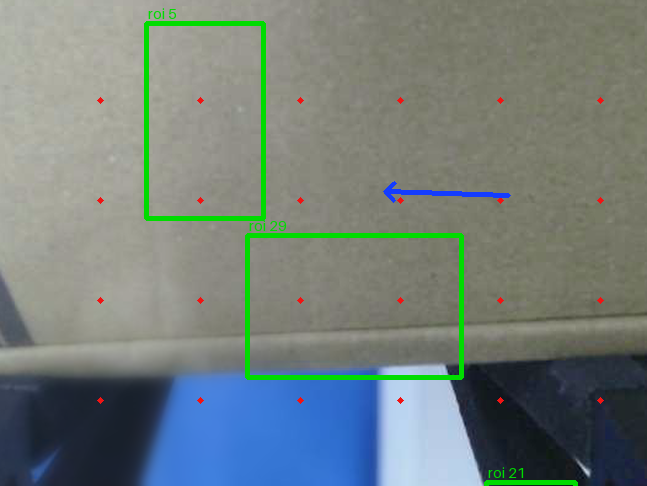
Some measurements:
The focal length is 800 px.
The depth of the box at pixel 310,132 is 8.6 centimetres.
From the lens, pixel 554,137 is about 8.6 centimetres away.
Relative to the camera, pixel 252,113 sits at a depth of 8.5 centimetres.
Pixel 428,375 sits 31.7 centimetres from the camera.
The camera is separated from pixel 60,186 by 8.8 centimetres.
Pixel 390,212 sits 9.0 centimetres from the camera.
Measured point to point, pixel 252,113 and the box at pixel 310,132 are 0.6 centimetres apart.
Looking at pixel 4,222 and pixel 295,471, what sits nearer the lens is pixel 4,222.
